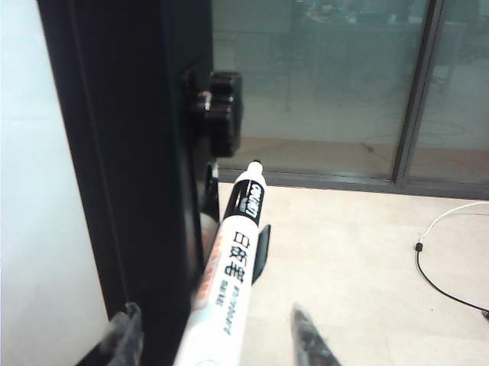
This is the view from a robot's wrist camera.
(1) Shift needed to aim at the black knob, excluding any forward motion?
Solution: About 0.00 metres to the right and 0.06 metres up.
